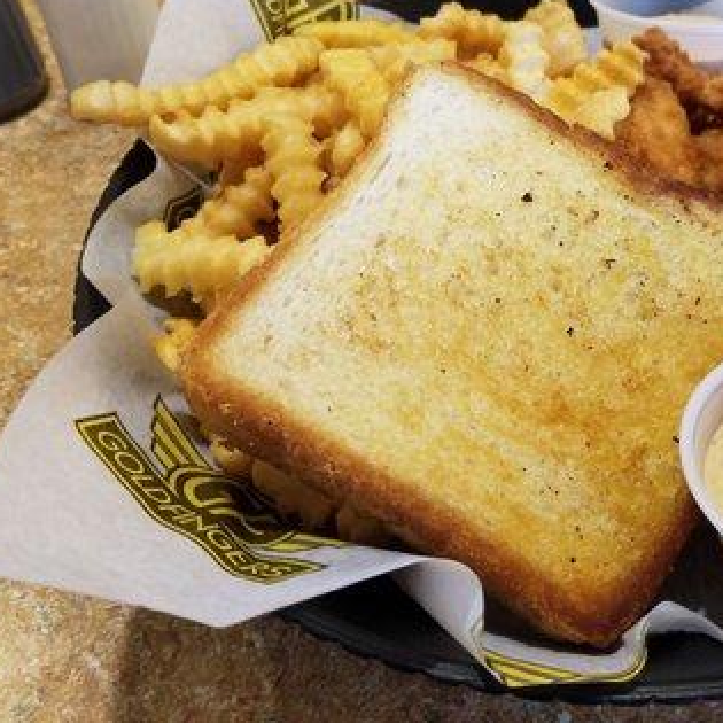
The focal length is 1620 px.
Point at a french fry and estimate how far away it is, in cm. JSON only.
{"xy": [203, 90], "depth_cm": 39.6}
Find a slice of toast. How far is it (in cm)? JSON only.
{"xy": [494, 350], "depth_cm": 34.9}
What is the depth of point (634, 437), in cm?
34.3
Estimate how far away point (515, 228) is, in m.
0.367
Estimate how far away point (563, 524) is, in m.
0.333
